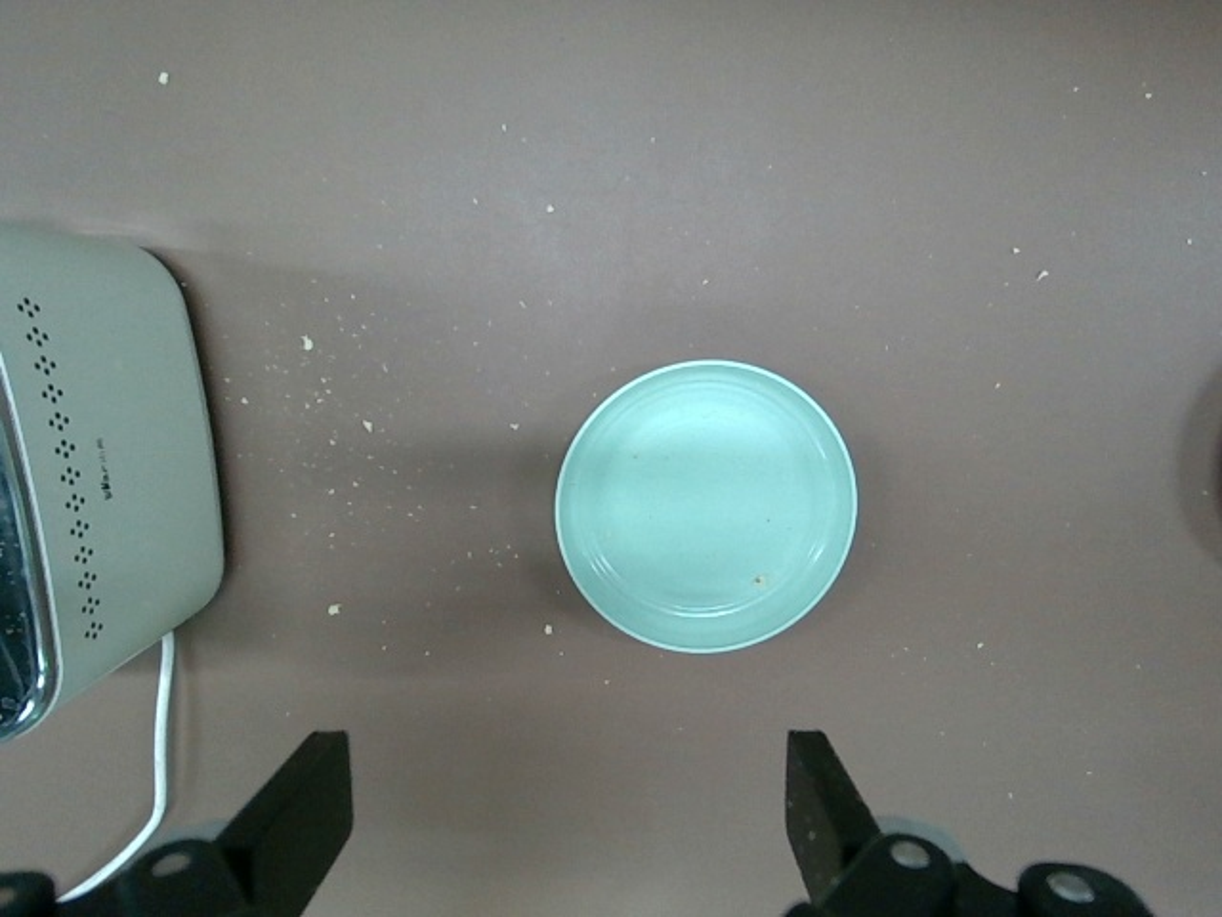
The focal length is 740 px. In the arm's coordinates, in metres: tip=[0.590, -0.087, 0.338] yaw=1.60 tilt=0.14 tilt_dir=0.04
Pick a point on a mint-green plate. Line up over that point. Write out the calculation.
Mint-green plate: pixel (707, 491)
Where the gripper would land: (600, 449)
Error right in the picture ≈ 0.072 m
Error up in the picture ≈ -0.032 m
Picture right, in the arm's axes = (cos(yaw), sin(yaw)) = (cos(1.60), sin(1.60)) = (-0.029, 1.000)
Picture up, in the arm's axes = (-sin(yaw), cos(yaw)) = (-1.000, -0.029)
Move = error right × picture right + error up × picture up = 0.072 × (-0.029, 1.000) + (-0.032) × (-1.000, -0.029) = (0.030, 0.073) m
Target = tip + move = (0.590, -0.087) + (0.030, 0.073) = (0.620, -0.014) m
Length of the move = √(0.030² + 0.073²) = 0.079 m
Lined up to begin with (within 0.02 m)? 0.079 ≥ 0.02, so no
